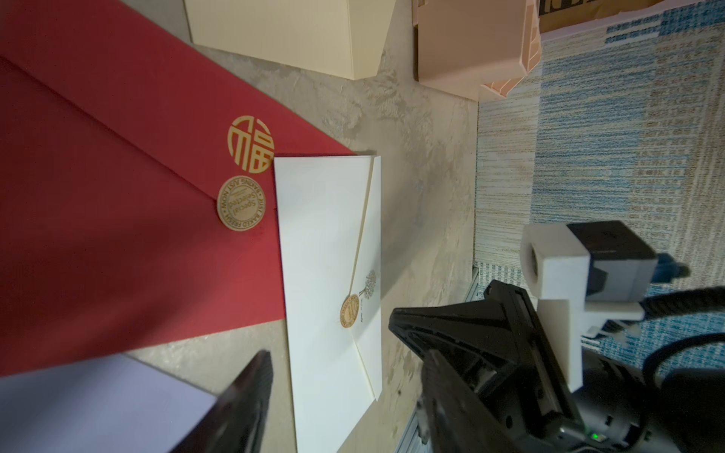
vertical error from the tool axis to the white envelope at pixel <328, 189>, wrist view: Up 3 centimeters
end effector aim correction toward the red envelope at pixel <127, 269>: Left 8 centimeters, up 3 centimeters
the white envelope at pixel <328, 189> left-right relation to gripper: Left
fingertips to the red envelope at pixel <127, 269> along approach axis: 1 centimeter
